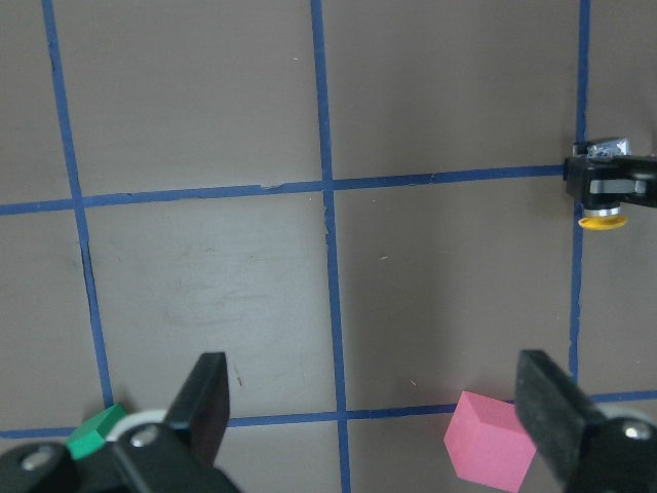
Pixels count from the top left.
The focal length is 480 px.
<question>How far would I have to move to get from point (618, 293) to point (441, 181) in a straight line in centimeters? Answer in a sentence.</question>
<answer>Between point (618, 293) and point (441, 181), the distance is 21.0cm.</answer>
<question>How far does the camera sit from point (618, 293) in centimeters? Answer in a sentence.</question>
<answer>The camera sees point (618, 293) at a depth of 47.4cm.</answer>
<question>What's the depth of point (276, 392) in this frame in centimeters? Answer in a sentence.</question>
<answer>The distance between the lens and point (276, 392) is 49.0cm.</answer>
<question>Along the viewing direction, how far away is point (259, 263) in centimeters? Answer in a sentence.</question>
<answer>The distance between the lens and point (259, 263) is 46.6cm.</answer>
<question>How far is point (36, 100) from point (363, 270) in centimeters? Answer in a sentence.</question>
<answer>Point (363, 270) lies at a distance from point (36, 100) of about 34.0cm.</answer>
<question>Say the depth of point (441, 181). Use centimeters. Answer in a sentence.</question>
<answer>In camera coordinates, point (441, 181) has a depth of 45.2cm.</answer>
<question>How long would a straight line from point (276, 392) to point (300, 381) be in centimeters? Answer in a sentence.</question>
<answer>The Euclidean distance from point (276, 392) to point (300, 381) measures 2.7cm.</answer>
